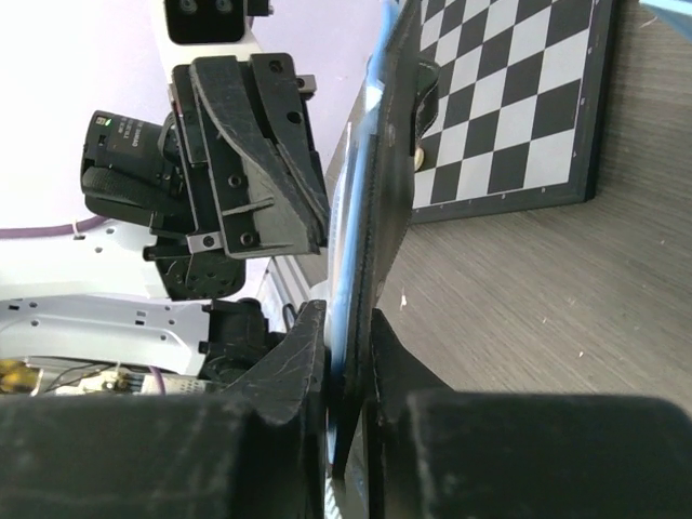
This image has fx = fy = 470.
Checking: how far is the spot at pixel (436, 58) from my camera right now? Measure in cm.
47 cm
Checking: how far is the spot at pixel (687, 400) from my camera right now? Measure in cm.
22 cm
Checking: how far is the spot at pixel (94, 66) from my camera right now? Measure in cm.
62 cm
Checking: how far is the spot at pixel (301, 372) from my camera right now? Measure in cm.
9 cm
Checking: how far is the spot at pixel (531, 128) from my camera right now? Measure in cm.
33 cm
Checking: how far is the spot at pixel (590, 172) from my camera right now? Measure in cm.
28 cm
